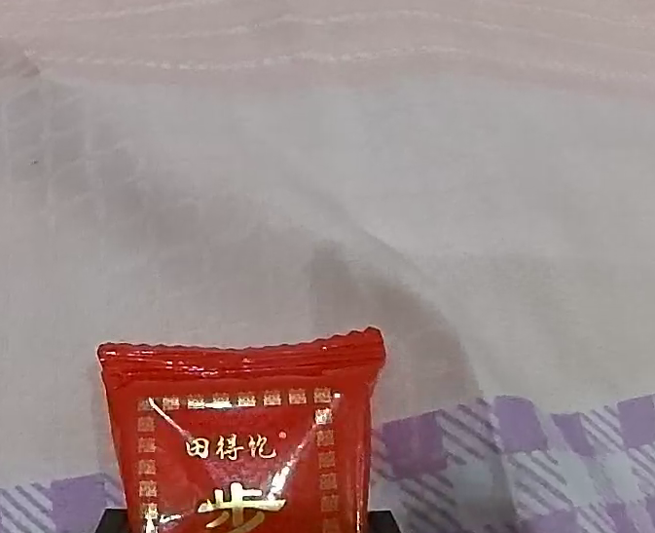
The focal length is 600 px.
What distance is the spot at pixel (640, 23) from the camera at? Tell me briefly. -> The depth of the spot at pixel (640, 23) is 23.8 centimeters.
What distance is the spot at pixel (509, 34) from the camera at? Tell me briefly. -> The depth of the spot at pixel (509, 34) is 21.7 centimeters.
What distance is the spot at pixel (539, 496) from the camera at? Tell me briefly. -> The depth of the spot at pixel (539, 496) is 12.8 centimeters.
What distance is the spot at pixel (39, 413) from the camera at? Tell me briefly. -> The depth of the spot at pixel (39, 413) is 12.5 centimeters.
What distance is the spot at pixel (101, 496) from the camera at? Tell me briefly. -> The depth of the spot at pixel (101, 496) is 11.8 centimeters.
What distance is the spot at pixel (650, 231) from the camera at? Tell me briefly. -> The depth of the spot at pixel (650, 231) is 17.8 centimeters.
Give the depth of the spot at pixel (234, 248) relative to the camera. Answer in a sentence. -> Along the camera's viewing axis, the spot at pixel (234, 248) is 15.2 centimeters out.
Next, the distance between the spot at pixel (101, 496) and the spot at pixel (39, 413). Answer in a sentence. -> The vector from the spot at pixel (101, 496) to the spot at pixel (39, 413) has a length of 2.5 centimeters.
